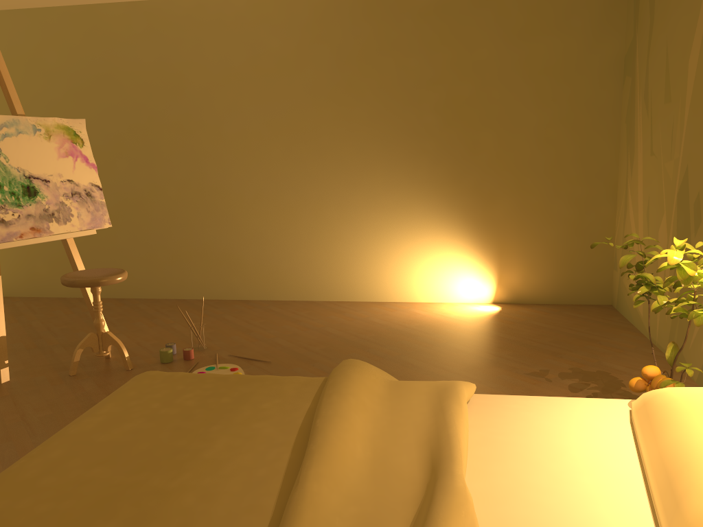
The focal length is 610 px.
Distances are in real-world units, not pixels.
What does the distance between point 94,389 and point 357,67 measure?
2.93 meters

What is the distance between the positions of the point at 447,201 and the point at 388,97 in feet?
2.97

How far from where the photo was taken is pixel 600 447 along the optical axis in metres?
1.62

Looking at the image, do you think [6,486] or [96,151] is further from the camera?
[96,151]

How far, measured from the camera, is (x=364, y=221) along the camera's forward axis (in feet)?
15.8

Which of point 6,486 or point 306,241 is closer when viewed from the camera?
point 6,486

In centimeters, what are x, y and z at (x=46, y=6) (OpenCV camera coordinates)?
(-245, -206, 488)

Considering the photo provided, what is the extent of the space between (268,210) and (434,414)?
342cm

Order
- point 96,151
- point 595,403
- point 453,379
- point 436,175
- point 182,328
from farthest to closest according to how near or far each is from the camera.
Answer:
1. point 96,151
2. point 436,175
3. point 182,328
4. point 453,379
5. point 595,403

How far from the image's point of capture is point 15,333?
425 cm

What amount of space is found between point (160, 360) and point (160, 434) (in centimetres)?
197

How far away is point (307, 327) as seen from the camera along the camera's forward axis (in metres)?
4.21

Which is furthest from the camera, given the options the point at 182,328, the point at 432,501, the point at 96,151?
the point at 96,151

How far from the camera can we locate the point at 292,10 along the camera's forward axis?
15.1ft

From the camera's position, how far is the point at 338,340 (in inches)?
153

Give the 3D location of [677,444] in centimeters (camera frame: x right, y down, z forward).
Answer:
(75, 42, 140)

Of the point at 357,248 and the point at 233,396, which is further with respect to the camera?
the point at 357,248

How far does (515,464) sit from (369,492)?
1.37ft

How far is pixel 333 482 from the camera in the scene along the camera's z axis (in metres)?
1.33

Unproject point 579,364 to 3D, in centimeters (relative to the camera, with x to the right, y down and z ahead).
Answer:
(126, 56, 336)

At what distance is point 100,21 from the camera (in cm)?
485

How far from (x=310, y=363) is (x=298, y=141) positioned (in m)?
2.01

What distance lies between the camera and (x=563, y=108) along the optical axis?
4431 millimetres
